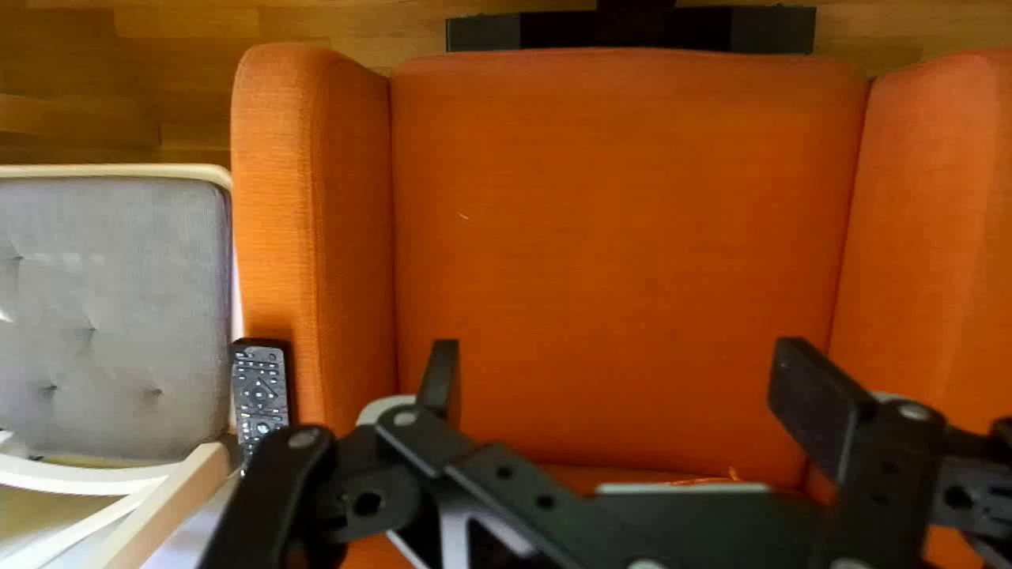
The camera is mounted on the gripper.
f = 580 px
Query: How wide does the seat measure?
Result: 54.9 cm or so.
